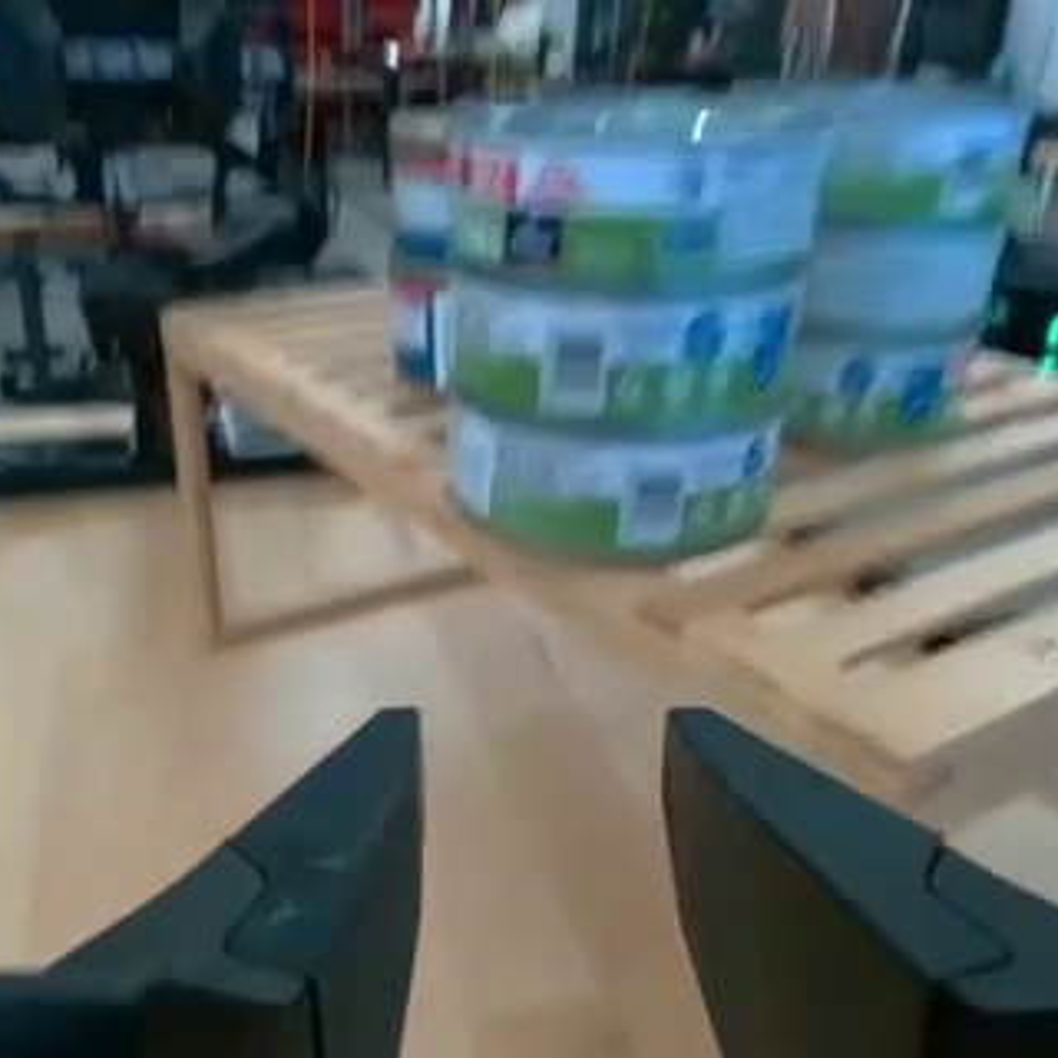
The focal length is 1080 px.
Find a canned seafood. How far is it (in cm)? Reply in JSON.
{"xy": [623, 193], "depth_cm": 24.3}
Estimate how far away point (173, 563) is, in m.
0.653
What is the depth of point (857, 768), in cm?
21.4
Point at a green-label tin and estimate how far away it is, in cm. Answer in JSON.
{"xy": [586, 497], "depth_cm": 27.2}
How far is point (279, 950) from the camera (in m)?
0.061
